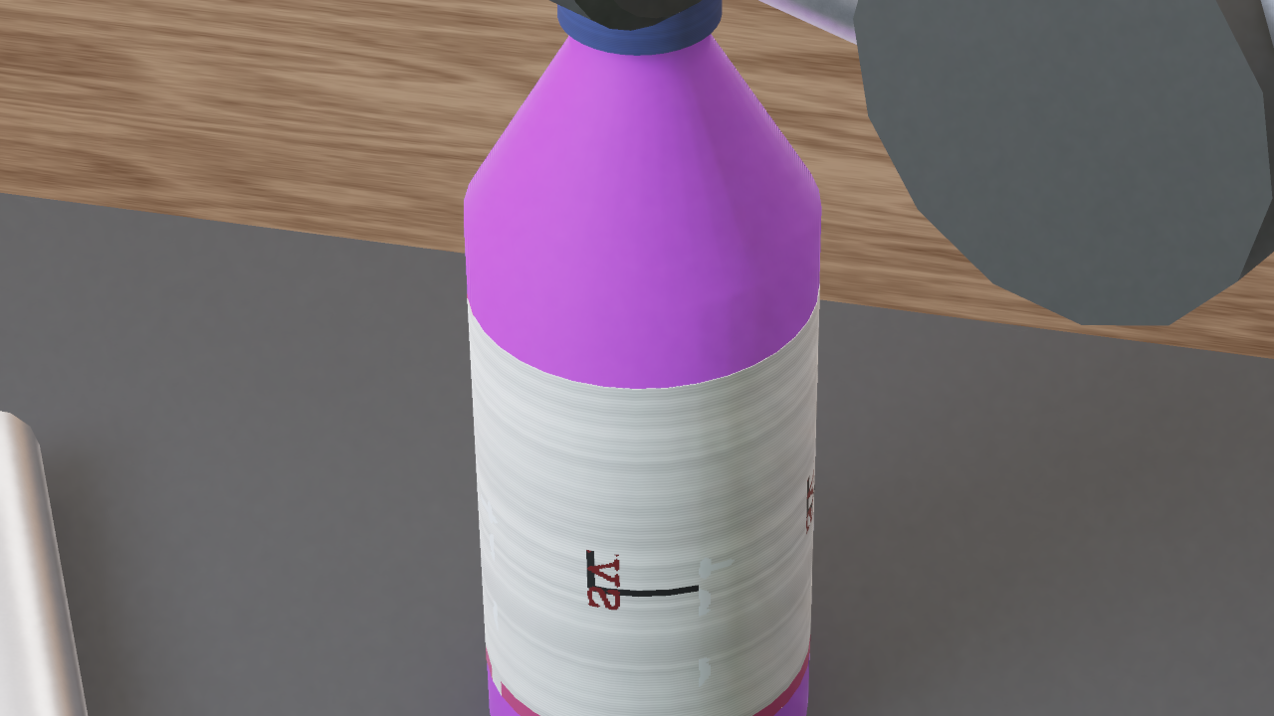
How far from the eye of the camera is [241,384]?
786 millimetres

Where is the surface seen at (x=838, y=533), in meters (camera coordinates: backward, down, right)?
(-0.739, 0.040, 0.045)

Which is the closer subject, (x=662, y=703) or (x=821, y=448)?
(x=662, y=703)

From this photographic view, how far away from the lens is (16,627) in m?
0.68

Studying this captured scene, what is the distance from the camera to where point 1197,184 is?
0.37 metres

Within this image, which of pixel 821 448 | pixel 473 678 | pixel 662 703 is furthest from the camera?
pixel 821 448

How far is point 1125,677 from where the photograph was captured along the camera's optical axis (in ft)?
2.30

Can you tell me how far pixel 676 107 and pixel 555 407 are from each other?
6.3 centimetres

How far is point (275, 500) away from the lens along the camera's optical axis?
0.75 metres

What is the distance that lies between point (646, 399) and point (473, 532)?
0.14 meters

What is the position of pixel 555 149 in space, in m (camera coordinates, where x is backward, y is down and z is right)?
(-0.596, -0.038, -0.015)

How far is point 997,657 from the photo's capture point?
70.6cm

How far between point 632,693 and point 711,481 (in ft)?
0.18

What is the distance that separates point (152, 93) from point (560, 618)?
0.61 meters

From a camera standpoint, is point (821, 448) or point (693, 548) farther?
point (821, 448)

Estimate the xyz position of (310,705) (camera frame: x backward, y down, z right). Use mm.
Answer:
(-696, 74, -69)

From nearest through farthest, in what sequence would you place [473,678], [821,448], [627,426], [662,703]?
[627,426]
[662,703]
[473,678]
[821,448]

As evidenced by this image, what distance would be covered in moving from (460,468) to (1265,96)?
41.9 cm

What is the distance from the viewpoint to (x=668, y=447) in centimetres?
61.3

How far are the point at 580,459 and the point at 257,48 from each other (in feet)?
1.97

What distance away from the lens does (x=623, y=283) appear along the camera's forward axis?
0.59 m

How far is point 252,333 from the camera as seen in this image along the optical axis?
0.80m

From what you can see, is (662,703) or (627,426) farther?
(662,703)
